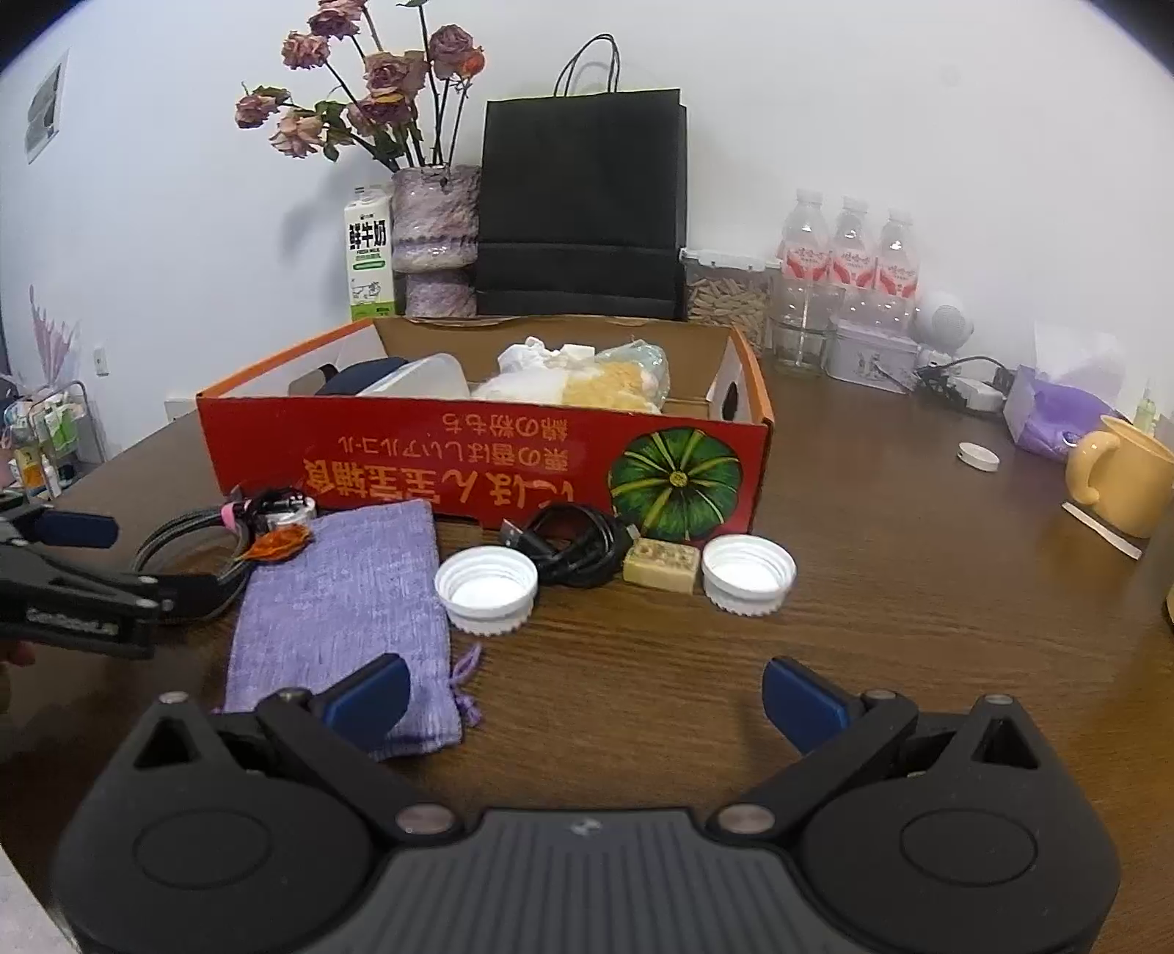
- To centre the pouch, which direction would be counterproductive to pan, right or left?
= right
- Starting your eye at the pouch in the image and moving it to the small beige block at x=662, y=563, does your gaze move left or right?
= right
